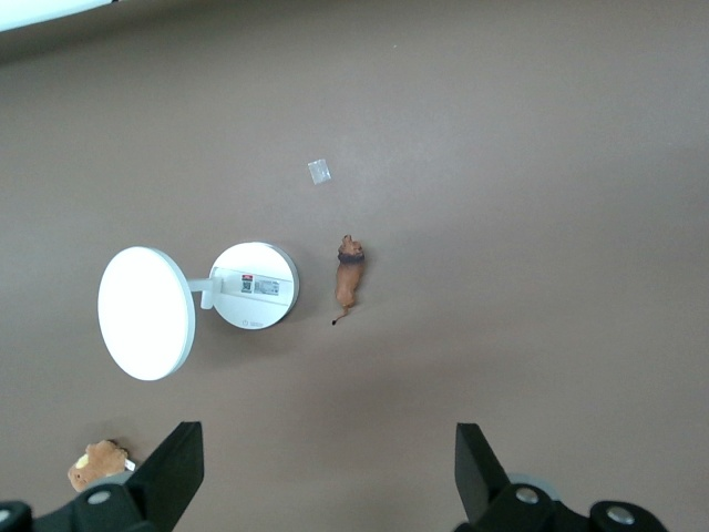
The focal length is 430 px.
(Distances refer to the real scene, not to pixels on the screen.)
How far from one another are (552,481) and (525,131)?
493mm

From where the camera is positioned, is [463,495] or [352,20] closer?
[463,495]

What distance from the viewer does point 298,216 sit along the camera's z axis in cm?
60.1

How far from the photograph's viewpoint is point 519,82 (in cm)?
56.8

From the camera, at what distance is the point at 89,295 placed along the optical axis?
0.63 metres

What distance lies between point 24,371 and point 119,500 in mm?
709

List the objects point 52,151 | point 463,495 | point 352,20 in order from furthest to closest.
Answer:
1. point 52,151
2. point 352,20
3. point 463,495

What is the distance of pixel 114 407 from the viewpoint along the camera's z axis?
642 mm

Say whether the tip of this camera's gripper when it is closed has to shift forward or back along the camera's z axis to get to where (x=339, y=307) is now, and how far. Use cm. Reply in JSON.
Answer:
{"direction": "forward", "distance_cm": 44.4}

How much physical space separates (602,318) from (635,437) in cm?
17.7

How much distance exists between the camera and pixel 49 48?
600mm

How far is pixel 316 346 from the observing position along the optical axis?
615mm

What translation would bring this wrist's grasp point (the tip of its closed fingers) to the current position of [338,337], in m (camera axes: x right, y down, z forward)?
(-0.017, 0.033, 0.448)

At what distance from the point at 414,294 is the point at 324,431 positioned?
0.24m

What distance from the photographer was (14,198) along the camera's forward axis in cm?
62.4

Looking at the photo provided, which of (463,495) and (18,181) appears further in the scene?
(18,181)

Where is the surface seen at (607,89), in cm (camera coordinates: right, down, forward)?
(32.9, -24.0, 56.1)

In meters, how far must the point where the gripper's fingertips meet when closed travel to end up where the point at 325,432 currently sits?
0.49

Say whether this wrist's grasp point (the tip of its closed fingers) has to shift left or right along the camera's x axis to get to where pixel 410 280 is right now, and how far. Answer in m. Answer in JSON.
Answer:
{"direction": "right", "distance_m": 0.083}

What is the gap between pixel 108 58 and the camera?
1.957ft

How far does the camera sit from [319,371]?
2.027 ft

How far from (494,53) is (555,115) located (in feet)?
0.38

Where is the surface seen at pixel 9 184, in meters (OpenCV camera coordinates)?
(-0.509, -0.126, 0.622)

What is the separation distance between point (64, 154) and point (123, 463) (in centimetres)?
46.1

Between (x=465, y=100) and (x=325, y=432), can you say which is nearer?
(x=465, y=100)

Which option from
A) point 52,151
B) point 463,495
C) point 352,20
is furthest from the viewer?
point 52,151

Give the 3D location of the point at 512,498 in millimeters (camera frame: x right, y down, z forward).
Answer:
(38, 56, 104)
